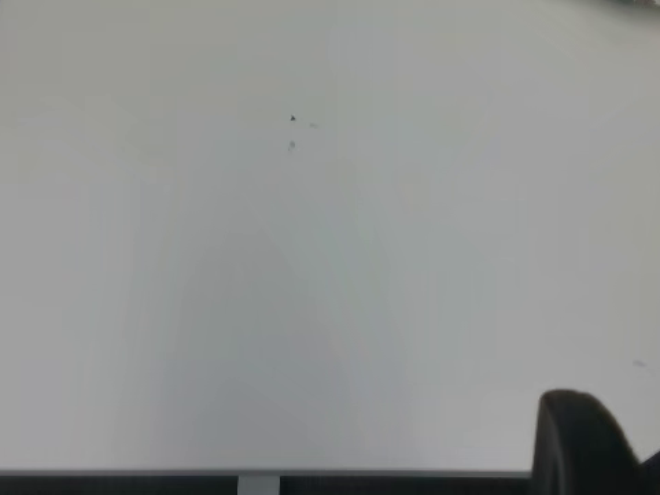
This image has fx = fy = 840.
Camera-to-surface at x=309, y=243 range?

About 52.6 centimeters.

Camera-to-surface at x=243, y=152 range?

About 55.7 centimeters.

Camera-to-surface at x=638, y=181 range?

About 53.6 centimeters.

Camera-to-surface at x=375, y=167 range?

About 54.8 centimeters.

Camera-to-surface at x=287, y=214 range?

About 53.6 centimeters.

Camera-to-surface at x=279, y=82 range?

About 58.1 centimeters.

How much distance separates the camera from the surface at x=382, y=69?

About 58.3 centimeters.

